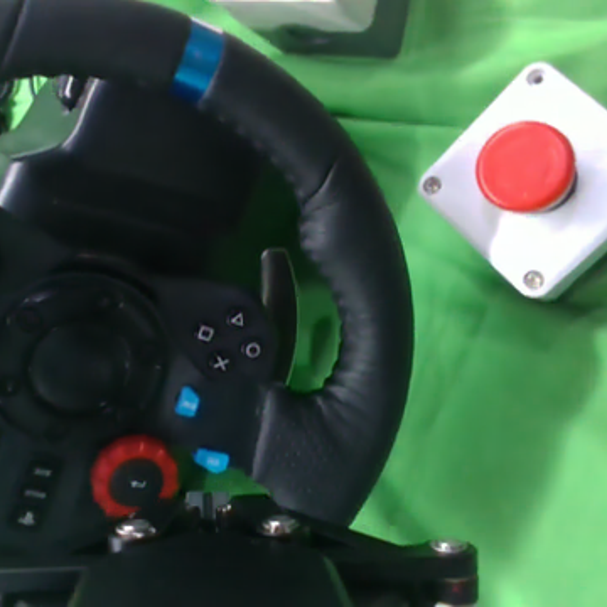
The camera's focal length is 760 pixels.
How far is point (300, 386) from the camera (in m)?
0.43
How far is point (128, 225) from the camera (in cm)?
35.4
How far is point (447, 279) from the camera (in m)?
0.39
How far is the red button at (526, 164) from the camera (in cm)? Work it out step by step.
True size ~ 3.4 cm
Endpoints: (526, 122), (526, 213)
Apparent size = 213 - 122 = 91 px
Depth = focal length * true size / apparent size = 760 * 3.4 / 91 = 28.4 cm
